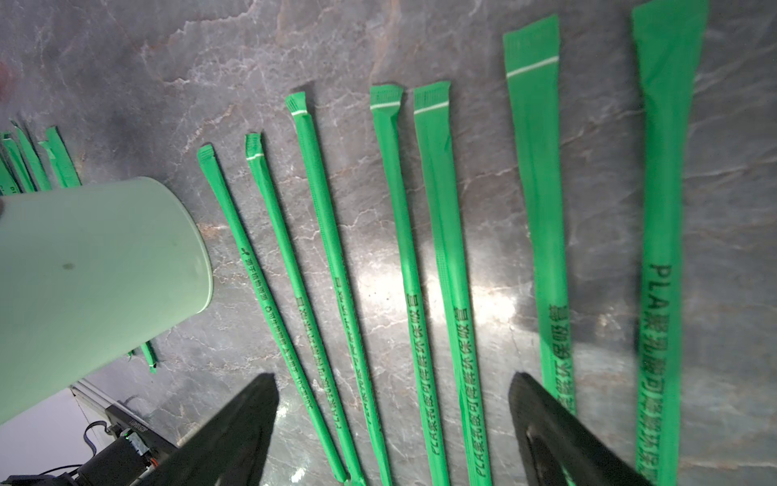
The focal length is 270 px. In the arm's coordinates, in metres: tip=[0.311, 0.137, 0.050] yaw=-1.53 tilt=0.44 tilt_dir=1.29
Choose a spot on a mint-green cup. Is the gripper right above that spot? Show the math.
Mint-green cup: pixel (106, 264)
Spot straight below the gripper: (422, 332)
Error right in the image ≈ -0.165 m
Error up in the image ≈ 0.017 m
Image right, in the arm's axes = (cos(yaw), sin(yaw)) = (cos(-1.53), sin(-1.53)) = (0.041, -0.999)
Image up, in the arm's axes = (-sin(yaw), cos(yaw)) = (0.999, 0.041)
Move = error right · image right + error up · image up = -0.165 · (0.041, -0.999) + 0.017 · (0.999, 0.041) = (0.010, 0.166) m
Goal = tip + move = (0.311, 0.137) + (0.010, 0.166) = (0.321, 0.303) m
Length of the move = √(0.010² + 0.166²) = 0.166 m
Lined up (within 0.02 m)? 0.166 ≥ 0.02, so no
